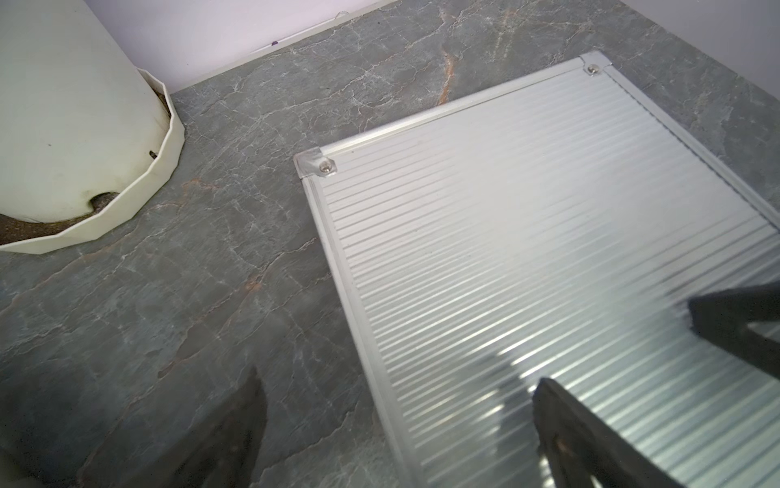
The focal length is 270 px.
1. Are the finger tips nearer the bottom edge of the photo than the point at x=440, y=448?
No.
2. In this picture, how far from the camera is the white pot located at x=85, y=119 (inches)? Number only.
6.6
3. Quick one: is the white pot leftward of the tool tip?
Yes.
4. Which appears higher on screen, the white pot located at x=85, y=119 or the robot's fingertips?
The white pot located at x=85, y=119.
